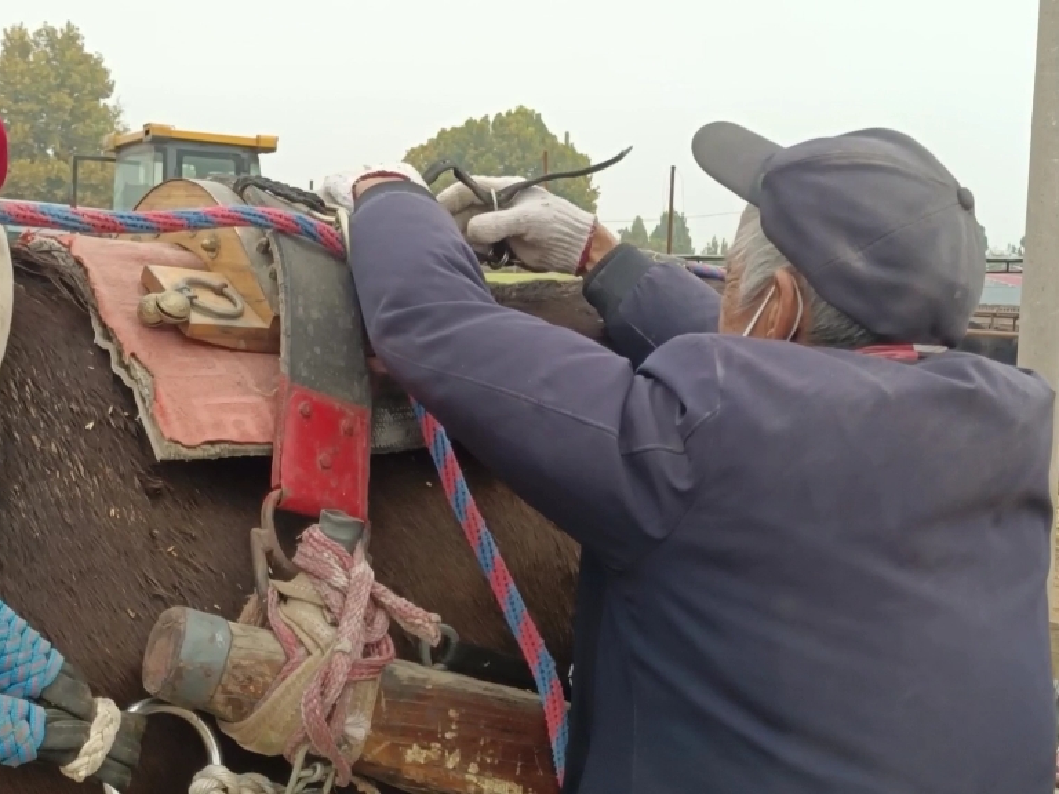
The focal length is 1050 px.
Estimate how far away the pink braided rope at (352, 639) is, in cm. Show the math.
Opposite edges: (441, 621), (337, 783)
Actual span ≈ 22.8 cm
Apparent span = √((441 − 337)² + (783 − 621)²) = 193 px
Distance from the camera = focal length × actual span / apparent span = 1050 × 22.8 / 193 = 124.0 cm
